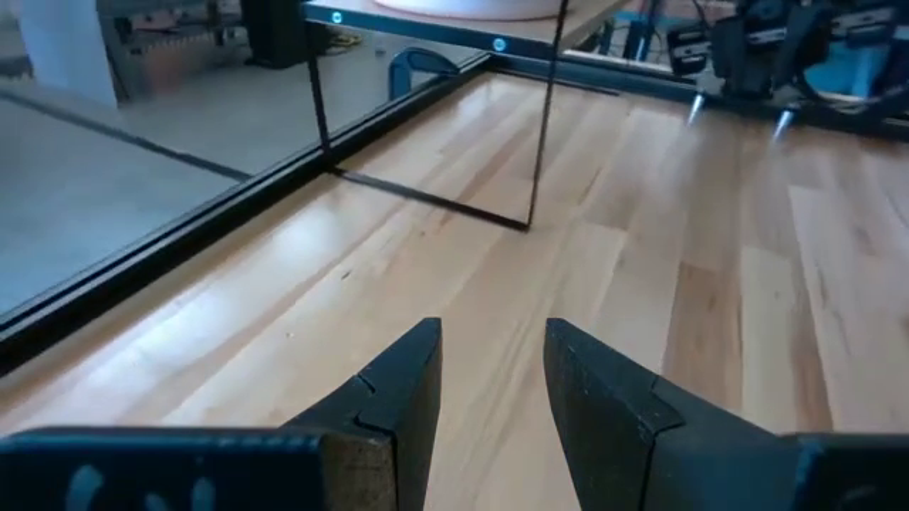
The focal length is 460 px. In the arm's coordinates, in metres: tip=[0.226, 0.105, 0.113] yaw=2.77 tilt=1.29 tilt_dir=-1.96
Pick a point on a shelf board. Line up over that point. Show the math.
Shelf board: pixel (529, 36)
Going straight down, the gripper lands: below the picture
Error right in the picture ≈ 0.034 m
Error up in the picture ≈ 0.237 m
Picture right, in the arm's axes = (cos(yaw), sin(yaw)) = (cos(2.77), sin(2.77)) = (-0.932, 0.363)
Picture up, in the arm's axes = (-sin(yaw), cos(yaw)) = (-0.363, -0.932)
Move = error right × picture right + error up × picture up = 0.034 × (-0.932, 0.363) + 0.237 × (-0.363, -0.932) = (-0.118, -0.209) m
Goal = tip + move = (0.226, 0.105) + (-0.118, -0.209) = (0.108, -0.104) m
Length of the move = √((-0.118)² + (-0.209)²) = 0.240 m
Lined up already (within 0.02 m)? 0.240 ≥ 0.02, so no
